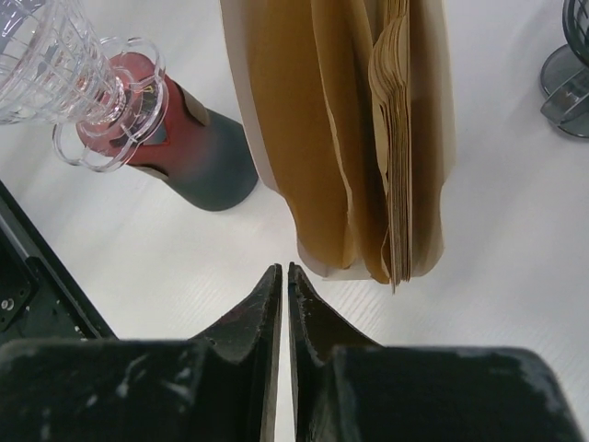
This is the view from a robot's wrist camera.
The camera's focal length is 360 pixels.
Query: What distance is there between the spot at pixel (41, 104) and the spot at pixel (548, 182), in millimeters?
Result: approximately 313 mm
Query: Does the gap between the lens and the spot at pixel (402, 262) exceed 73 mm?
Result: yep
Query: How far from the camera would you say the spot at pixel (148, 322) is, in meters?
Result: approximately 0.352 m
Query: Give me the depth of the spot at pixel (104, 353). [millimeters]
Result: approximately 33 mm
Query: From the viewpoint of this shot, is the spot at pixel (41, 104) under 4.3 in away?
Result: nope
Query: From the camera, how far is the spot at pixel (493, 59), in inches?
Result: approximately 11.1 in
